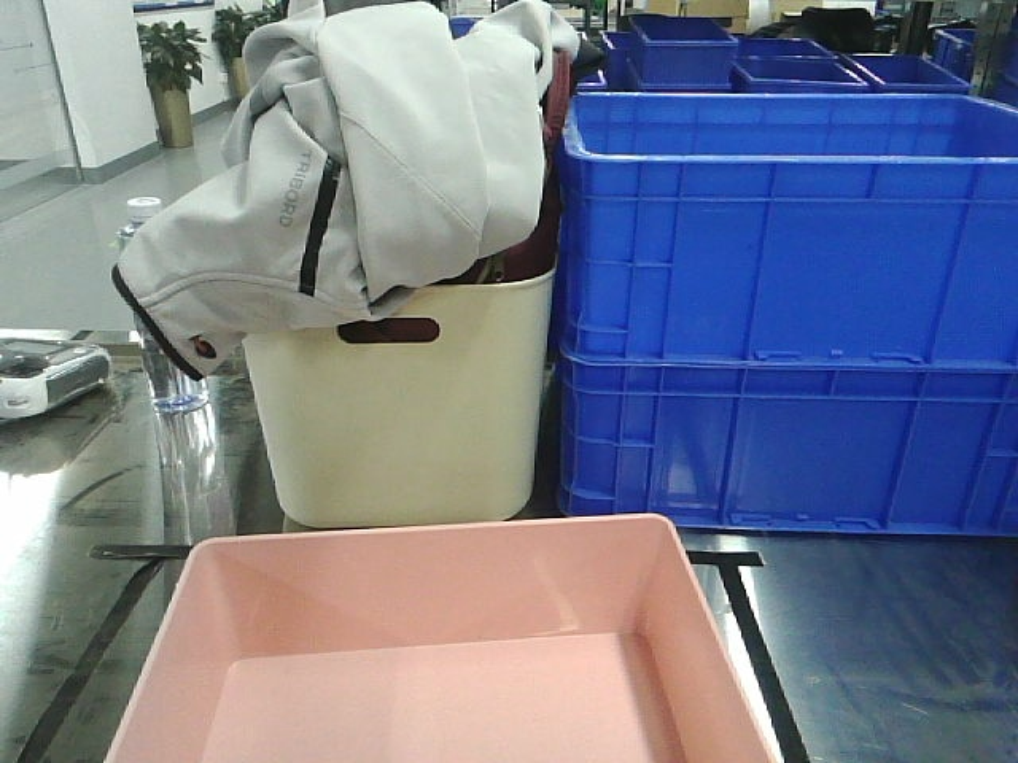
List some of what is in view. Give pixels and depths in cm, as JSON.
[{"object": "pink plastic bin", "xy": [597, 633], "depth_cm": 57.4}, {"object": "grey jacket", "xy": [371, 154], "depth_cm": 45.9}, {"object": "cream plastic basket", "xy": [427, 409], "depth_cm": 62.6}, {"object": "white handheld device", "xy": [38, 375], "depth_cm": 82.8}, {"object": "clear water bottle", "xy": [177, 390], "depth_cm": 87.0}]
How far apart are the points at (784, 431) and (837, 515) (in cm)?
10.0
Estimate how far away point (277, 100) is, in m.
0.493
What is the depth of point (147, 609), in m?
0.608
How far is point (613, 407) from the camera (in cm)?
64.0
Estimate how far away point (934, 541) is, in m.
0.674
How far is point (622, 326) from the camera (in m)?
0.607
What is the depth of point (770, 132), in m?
0.833
